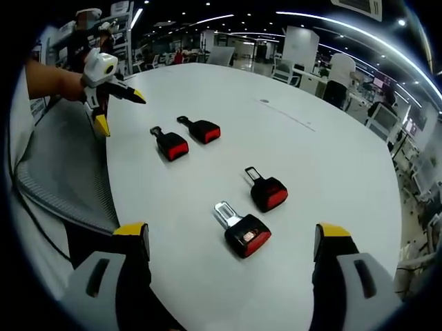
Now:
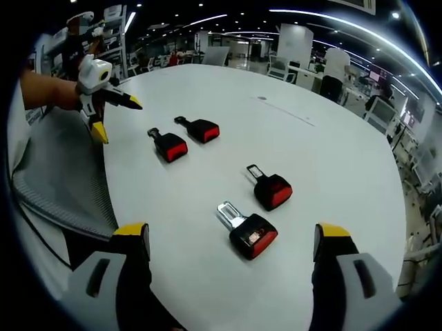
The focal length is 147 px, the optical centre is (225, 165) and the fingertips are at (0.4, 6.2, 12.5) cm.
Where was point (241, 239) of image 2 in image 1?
[235, 238]
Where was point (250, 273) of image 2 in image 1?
[244, 272]
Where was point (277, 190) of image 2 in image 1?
[273, 193]
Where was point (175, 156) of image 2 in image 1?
[177, 155]
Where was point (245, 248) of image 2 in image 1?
[239, 247]
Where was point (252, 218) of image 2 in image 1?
[247, 218]
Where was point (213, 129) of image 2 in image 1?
[214, 130]
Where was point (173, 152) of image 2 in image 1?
[175, 151]
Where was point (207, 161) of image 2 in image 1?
[207, 161]
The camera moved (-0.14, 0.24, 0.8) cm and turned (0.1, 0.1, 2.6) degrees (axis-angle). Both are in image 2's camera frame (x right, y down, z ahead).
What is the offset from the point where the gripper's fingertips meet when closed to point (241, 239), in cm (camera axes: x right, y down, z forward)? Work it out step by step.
Match in image 1: (235, 238)
Lens distortion: small
Corrected for the turn = (235, 238) rotated by (-0.1, -0.1, -2.6) degrees = (238, 238)
Shift in x = 238 - 241 = -3 px, too small to triangulate
Depth by eye ≈ 16.0 cm
Right of the camera ≈ 1.9 cm
Down from the camera ≈ 9.0 cm
From the fingertips = (right, down, depth) - fingertips = (1.9, 9.0, 16.0) - (0.4, 6.2, 12.5) = (1.5, 2.8, 3.5) cm
Between the fingers? no
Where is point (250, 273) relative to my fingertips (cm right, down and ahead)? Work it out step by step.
Match in image 1: (244, 272)
Lens distortion: too large to triangulate
Depth by eye ≈ 14.6 cm
Right of the camera ≈ 3.1 cm
Down from the camera ≈ 13.6 cm
From the fingertips = (right, down, depth) - fingertips = (3.1, 13.6, 14.6) - (0.4, 6.2, 12.5) = (2.7, 7.4, 2.1) cm
Between the fingers? no
